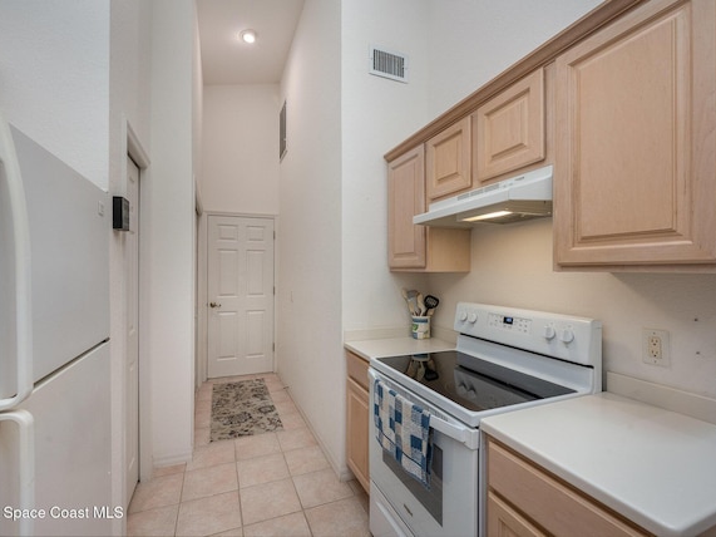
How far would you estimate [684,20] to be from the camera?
0.89m

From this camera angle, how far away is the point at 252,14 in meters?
3.21

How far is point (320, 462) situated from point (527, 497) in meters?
1.84

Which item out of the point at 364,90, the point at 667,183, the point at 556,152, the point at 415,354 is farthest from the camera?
the point at 364,90

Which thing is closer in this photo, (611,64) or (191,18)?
(611,64)

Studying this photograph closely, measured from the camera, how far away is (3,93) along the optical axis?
3.78ft

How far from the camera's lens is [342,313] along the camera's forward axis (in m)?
2.24

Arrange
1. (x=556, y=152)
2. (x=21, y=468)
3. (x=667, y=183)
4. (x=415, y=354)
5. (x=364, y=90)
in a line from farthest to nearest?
(x=364, y=90) → (x=415, y=354) → (x=556, y=152) → (x=667, y=183) → (x=21, y=468)

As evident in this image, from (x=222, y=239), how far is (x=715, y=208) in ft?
14.2

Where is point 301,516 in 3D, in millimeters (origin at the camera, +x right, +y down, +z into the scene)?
(-324, 1412, 1902)

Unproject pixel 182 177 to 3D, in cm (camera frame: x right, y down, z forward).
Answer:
(-130, -67, 245)

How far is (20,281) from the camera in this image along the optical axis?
0.59 m

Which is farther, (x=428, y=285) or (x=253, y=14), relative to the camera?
(x=253, y=14)

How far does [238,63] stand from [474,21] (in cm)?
302

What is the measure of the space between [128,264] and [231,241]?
251cm

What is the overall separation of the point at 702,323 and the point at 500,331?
2.38ft

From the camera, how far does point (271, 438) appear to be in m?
2.75

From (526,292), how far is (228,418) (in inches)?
111

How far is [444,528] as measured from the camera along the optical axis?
3.94 feet

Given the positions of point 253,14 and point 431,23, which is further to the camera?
point 253,14

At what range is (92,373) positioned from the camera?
1044 mm

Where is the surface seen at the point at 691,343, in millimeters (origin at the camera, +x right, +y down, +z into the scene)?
(1116, 250, 1135)

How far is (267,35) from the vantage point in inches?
140
